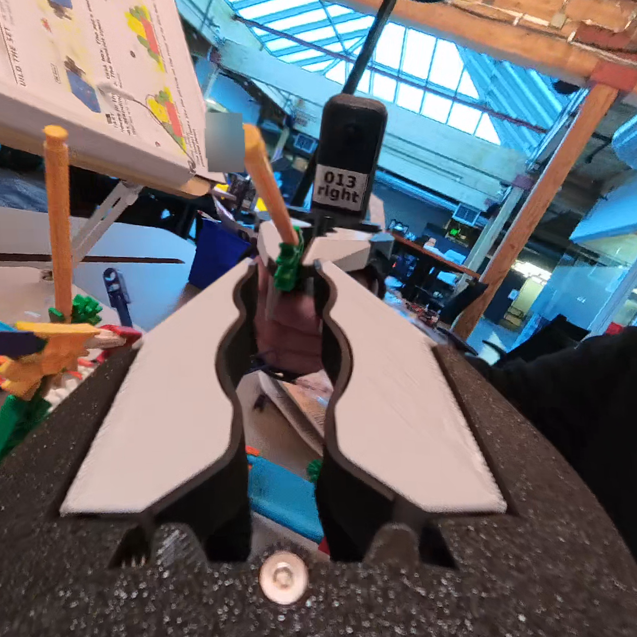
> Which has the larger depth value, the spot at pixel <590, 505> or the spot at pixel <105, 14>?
spot at pixel <105, 14>
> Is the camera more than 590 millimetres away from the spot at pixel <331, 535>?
no
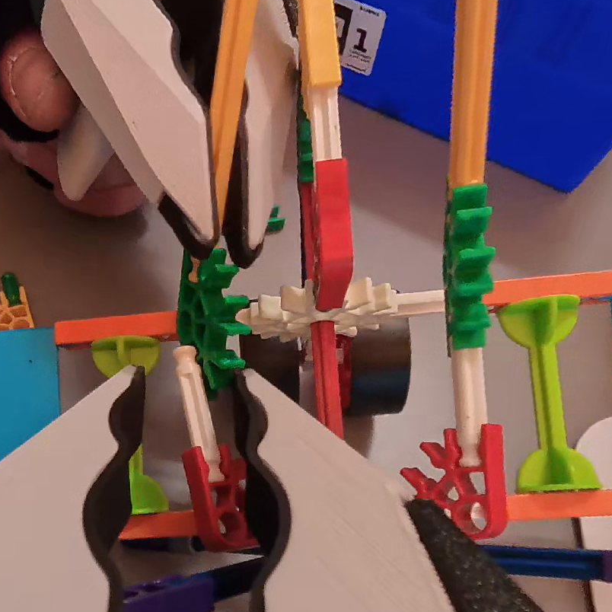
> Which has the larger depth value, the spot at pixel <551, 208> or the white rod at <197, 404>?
spot at pixel <551, 208>
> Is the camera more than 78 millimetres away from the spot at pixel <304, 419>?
yes
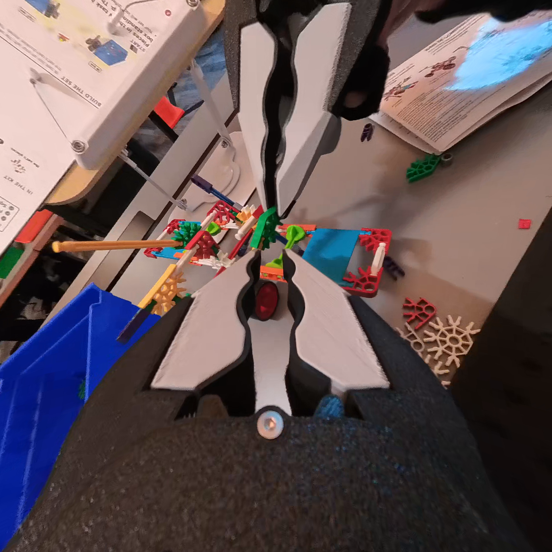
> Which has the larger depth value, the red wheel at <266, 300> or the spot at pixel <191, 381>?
red wheel at <266, 300>
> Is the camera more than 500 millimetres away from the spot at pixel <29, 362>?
no
